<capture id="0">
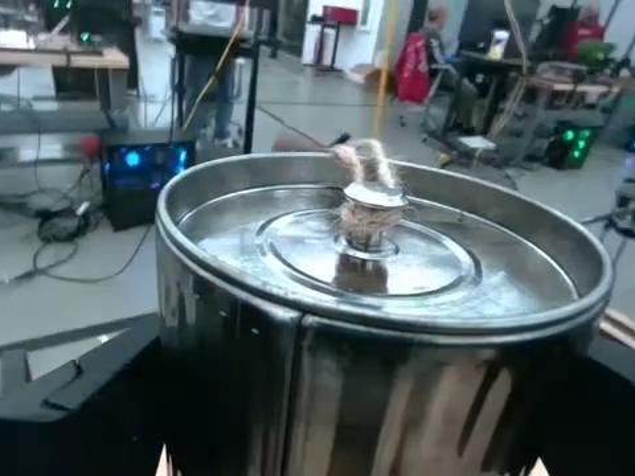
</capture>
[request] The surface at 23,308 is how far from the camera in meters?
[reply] The surface at 23,308 sits about 1.66 m away.
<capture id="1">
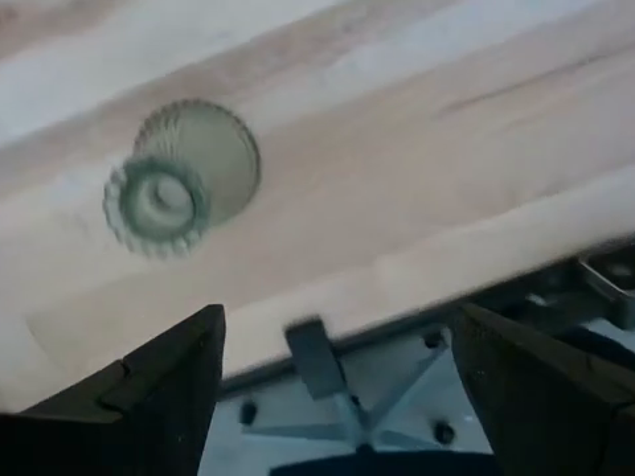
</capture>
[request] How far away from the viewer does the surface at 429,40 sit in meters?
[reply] Close to 0.23 m.
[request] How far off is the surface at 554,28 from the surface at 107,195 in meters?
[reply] Looks like 0.26 m.
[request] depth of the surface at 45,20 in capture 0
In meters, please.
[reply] The surface at 45,20 in capture 0 sits about 2.49 m away.
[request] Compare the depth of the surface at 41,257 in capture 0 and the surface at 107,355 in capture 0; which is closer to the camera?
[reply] The nearer one is the surface at 107,355 in capture 0.
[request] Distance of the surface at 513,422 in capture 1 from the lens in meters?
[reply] Somewhere near 0.08 m.
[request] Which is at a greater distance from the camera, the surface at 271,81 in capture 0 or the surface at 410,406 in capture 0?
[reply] The farther one is the surface at 271,81 in capture 0.
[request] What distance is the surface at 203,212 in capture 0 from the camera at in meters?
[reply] 0.10 m from the camera.
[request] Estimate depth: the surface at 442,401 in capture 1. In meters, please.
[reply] The surface at 442,401 in capture 1 sits about 0.31 m away.
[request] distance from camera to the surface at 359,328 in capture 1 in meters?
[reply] Depth: 0.29 m.
